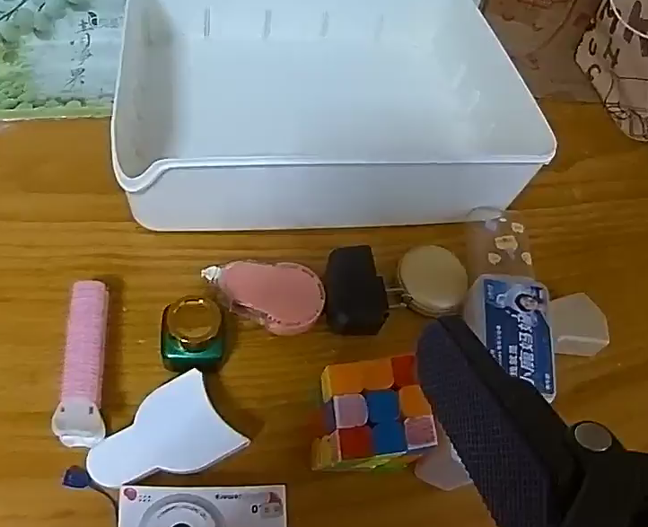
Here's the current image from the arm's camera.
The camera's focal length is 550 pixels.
**Question:** Tell me the distance between the camera and the spot at pixel 372,337. No need to be exact.
**Answer:** Around 367 mm

**Question:** What's the depth of the spot at pixel 328,234 in this frame? No need to be exact.
**Answer:** Around 401 mm

**Question:** please estimate depth for the spot at pixel 176,50
No need to be exact.
**Answer:** Around 474 mm

**Question:** between the spot at pixel 153,185 and the spot at pixel 265,82 which is further from camera
**Answer:** The spot at pixel 265,82

**Question:** Is distance camera to the spot at pixel 377,286 smaller than 600 mm? Write 1 for yes and 0 for no.
**Answer:** 1

